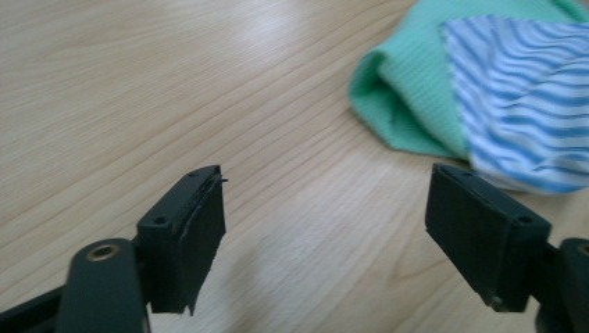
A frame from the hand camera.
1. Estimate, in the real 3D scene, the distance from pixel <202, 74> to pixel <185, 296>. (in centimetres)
The 3D distance between pixel <202, 74> and pixel <185, 296> comes to 14.9 centimetres.
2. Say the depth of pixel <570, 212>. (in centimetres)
The distance from the camera to pixel <570, 212> is 14.1 centimetres.
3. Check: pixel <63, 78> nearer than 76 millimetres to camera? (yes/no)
no
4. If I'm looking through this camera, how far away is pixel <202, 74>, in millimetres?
From where the picture was taken, pixel <202, 74> is about 187 millimetres away.
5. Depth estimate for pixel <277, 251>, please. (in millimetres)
The range from the camera to pixel <277, 251> is 131 millimetres.
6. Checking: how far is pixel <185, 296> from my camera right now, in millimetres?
Pixel <185, 296> sits 70 millimetres from the camera.
